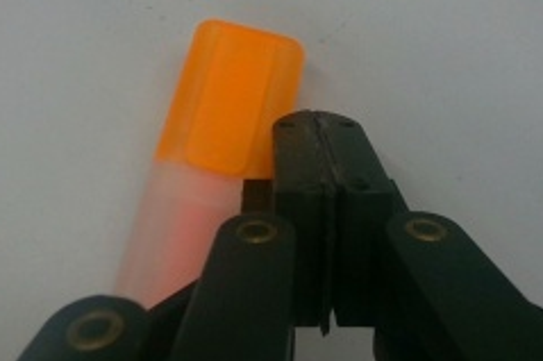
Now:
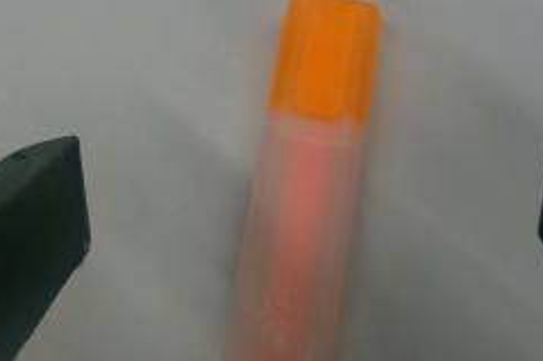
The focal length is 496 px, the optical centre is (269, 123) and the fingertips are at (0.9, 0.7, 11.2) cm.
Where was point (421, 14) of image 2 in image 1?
[352, 60]
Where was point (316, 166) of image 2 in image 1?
[204, 234]
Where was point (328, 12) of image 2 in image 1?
[240, 45]
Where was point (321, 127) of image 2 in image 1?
[216, 184]
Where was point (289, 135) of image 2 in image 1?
[177, 191]
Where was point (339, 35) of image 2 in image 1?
[251, 73]
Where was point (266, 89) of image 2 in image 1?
[158, 132]
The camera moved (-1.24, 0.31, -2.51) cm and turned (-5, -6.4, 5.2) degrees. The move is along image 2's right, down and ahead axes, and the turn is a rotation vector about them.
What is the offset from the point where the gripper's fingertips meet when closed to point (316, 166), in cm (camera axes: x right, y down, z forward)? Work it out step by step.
Match in image 1: (204, 234)
Lens distortion: small
With the camera's turn undone = (204, 234) rotated by (5, 6.4, -5.2) degrees = (268, 191)
Shift in x = 268 − 316 = -48 px
Pixels from centre = 268 − 269 = -1 px
Depth = (focal length × move right − pixels from centre × move ahead) / shift = (496 × (-1.24) − (-1) × (-2.51)) / (-48) = (-615.04 − 2.51) / (-48) = -617.55 / (-48) = 12.9 cm
Right of the camera = (x − centre x) × depth / focal length = (316 − 269) × 12.9 / 496 = 1.2 cm
Down from the camera = (y − centre y) × depth / focal length = (166 − 123) × 12.9 / 496 = 1.1 cm
Offset = (right, down, depth) − fingertips = (1.2, 1.1, 12.9) − (0.9, 0.7, 11.2) = (0.3, 0.4, 1.7) cm
Is that point where the fingertips would close? maybe
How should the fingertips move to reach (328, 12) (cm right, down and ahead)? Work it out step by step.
Match in image 1: (240, 45)
Lens distortion: small
With the camera's turn undone = (240, 45) rotated by (5, 6.4, -5.2) degrees = (286, 1)
Shift in x = 286 − 328 = -42 px
Pixels from centre = 286 − 269 = 17 px
Depth = (focal length × move right − pixels from centre × move ahead) / shift = (496 × (-1.24) − 17 × (-2.51)) / (-42) = (-615.04 − (-42.67)) / (-42) = -572.37 / (-42) = 13.6 cm
Right of the camera = (x − centre x) × depth / focal length = (328 − 269) × 13.6 / 496 = 1.6 cm
Down from the camera = (y − centre y) × depth / focal length = (12 − 123) × 13.6 / 496 = -3.0 cm
Offset = (right, down, depth) − fingertips = (1.6, -3.0, 13.6) − (0.9, 0.7, 11.2) = (0.7, -3.7, 2.4) cm
Is that point where the fingertips would close? no
